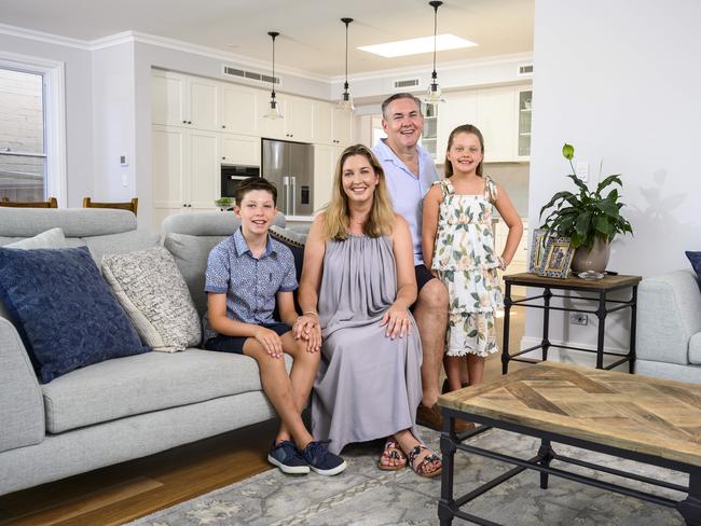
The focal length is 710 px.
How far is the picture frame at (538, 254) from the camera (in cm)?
384.4
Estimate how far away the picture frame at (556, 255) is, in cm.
370.9
